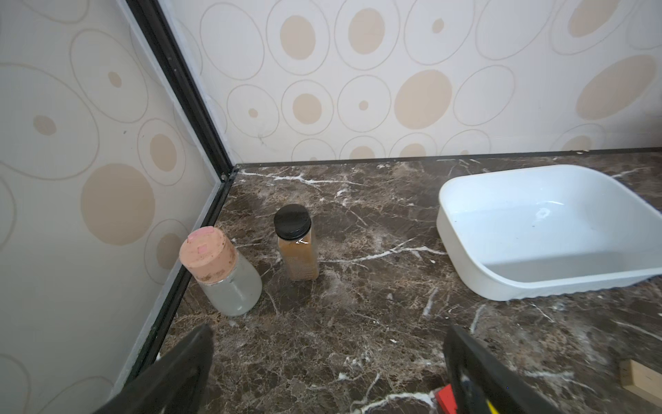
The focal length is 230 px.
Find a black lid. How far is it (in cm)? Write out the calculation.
Position in the image: (293, 222)
Opposite edges: (274, 225), (310, 218)
Apparent span = √((310 − 274)² + (225 − 218)²) = 37 px
Actual span ≈ 4.1 cm
Depth = focal length × actual span ÷ apparent span = 230 × 4.1 ÷ 37 = 25.5 cm
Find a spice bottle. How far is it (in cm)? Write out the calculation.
Position in the image: (297, 245)
Opposite edges: (278, 246), (315, 239)
Apparent span = √((315 − 278)² + (246 − 239)²) = 38 px
Actual span ≈ 4.4 cm
Depth = focal length × actual span ÷ apparent span = 230 × 4.4 ÷ 38 = 26.6 cm
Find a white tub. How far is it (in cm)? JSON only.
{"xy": [543, 230], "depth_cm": 34.6}
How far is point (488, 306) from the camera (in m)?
0.289
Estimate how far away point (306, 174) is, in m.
0.481
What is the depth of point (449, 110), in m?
0.454
